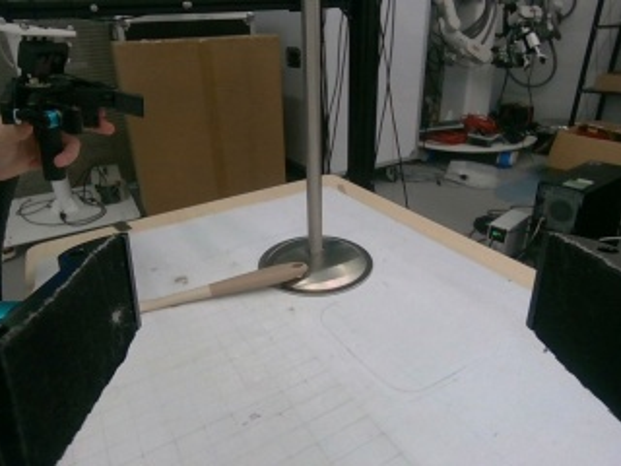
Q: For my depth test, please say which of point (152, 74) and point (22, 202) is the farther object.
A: point (22, 202)
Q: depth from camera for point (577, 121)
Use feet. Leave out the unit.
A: 10.8
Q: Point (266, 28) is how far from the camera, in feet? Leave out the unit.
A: 8.5
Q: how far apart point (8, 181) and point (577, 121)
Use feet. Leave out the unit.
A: 12.4
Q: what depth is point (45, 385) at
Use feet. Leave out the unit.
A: 0.2
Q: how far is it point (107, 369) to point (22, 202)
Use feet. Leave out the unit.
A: 9.7
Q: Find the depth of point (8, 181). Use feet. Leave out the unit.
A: 1.5
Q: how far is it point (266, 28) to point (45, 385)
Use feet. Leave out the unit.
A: 9.3
